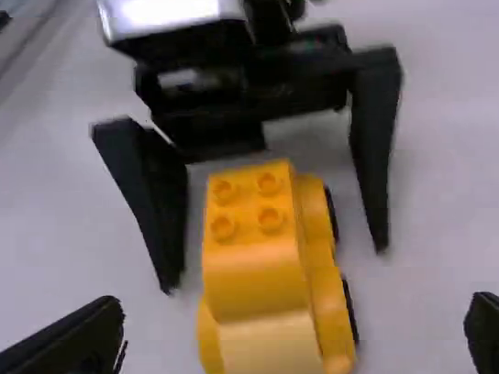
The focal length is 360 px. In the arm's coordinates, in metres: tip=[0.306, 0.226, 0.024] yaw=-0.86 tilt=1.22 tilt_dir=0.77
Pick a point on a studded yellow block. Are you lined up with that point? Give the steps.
Studded yellow block: pixel (276, 330)
Spot straight below the gripper: (313, 353)
Offset right in the picture ≈ -0.011 m
Offset up in the picture ≈ 0.006 m
Picture right, in the arm's axes = (cos(yaw), sin(yaw)) = (cos(-0.86), sin(-0.86)) = (0.652, -0.758)
Picture up, in the arm's axes = (-sin(yaw), cos(yaw)) = (0.758, 0.652)
Move = offset right × picture right + offset up × picture up = -0.011 × (0.652, -0.758) + 0.006 × (0.758, 0.652) = (-0.003, 0.012) m
New position = tip + move = (0.306, 0.226) + (-0.003, 0.012) = (0.303, 0.238) m
Distance to move = √((-0.003)² + 0.012²) = 0.012 m
Lined up (within 0.02 m)? 0.012 < 0.02, so yes
